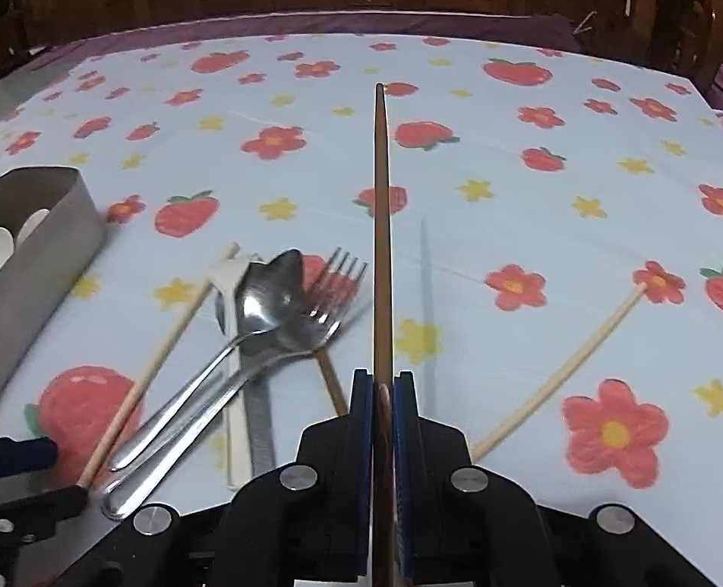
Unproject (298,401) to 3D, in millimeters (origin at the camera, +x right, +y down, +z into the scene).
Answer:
(-30, 51, 215)

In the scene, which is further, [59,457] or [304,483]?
[59,457]

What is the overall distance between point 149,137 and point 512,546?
0.469 m

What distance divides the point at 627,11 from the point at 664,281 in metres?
0.514

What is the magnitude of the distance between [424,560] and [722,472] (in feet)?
0.629

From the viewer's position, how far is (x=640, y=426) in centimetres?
18.7

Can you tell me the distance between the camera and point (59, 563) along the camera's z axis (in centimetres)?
15.7

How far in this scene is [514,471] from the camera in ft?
0.598

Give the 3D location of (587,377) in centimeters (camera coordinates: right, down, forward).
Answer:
(11.0, 4.2, 20.8)

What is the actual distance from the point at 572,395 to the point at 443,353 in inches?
2.64

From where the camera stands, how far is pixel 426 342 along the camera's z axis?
9.16 inches

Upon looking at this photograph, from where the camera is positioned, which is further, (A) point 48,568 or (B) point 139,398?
(B) point 139,398

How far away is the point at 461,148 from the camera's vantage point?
1.156 feet

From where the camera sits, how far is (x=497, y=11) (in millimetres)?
998

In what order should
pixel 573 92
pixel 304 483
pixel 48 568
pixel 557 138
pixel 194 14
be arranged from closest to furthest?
pixel 304 483 → pixel 48 568 → pixel 557 138 → pixel 573 92 → pixel 194 14

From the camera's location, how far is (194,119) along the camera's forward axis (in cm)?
43.2

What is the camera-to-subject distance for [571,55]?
50.4cm

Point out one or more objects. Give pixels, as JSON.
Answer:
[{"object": "dark chopstick", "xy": [380, 231]}]
